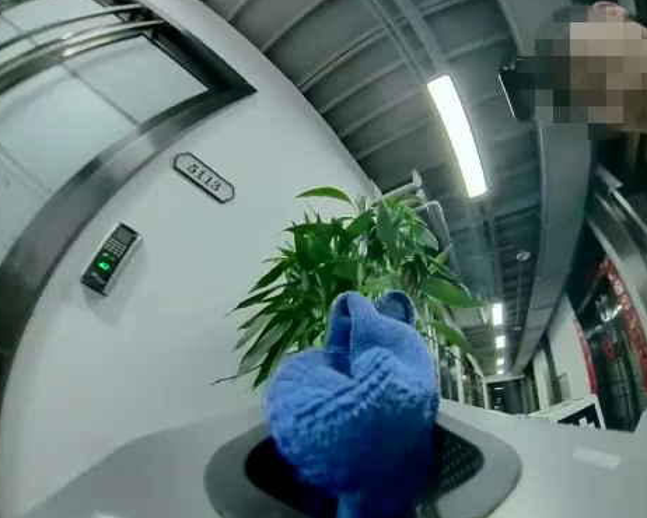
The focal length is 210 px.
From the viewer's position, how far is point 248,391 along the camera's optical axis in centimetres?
58.6

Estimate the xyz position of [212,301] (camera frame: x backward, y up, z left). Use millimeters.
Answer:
(-636, -126, 356)

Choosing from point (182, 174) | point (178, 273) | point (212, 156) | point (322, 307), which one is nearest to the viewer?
point (322, 307)

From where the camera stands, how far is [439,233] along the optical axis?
7.323 feet

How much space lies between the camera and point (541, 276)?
2248 millimetres

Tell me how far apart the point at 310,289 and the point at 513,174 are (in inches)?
103.63

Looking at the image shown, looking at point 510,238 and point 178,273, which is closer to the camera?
point 178,273

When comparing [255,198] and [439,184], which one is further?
[439,184]

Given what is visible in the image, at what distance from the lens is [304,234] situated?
49.0 cm

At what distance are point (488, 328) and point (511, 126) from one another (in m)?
4.017

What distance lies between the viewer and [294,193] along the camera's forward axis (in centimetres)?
115.9

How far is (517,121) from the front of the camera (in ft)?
4.453

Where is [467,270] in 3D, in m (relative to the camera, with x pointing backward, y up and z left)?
(-2.909, -0.134, -2.290)

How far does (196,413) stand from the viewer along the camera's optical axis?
1.490 feet

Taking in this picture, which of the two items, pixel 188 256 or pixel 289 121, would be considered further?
pixel 289 121

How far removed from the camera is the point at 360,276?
19.94 inches

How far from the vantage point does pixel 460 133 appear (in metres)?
1.446

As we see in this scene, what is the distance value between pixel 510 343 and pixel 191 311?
5967 mm

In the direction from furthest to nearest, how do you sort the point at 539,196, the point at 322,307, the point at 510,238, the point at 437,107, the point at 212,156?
the point at 510,238, the point at 539,196, the point at 437,107, the point at 212,156, the point at 322,307

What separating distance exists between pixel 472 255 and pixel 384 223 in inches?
117.24

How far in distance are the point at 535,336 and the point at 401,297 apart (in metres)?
6.155

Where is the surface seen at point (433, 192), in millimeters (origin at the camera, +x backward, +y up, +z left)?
(-2235, 815, -1248)

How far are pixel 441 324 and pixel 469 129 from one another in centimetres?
182.5
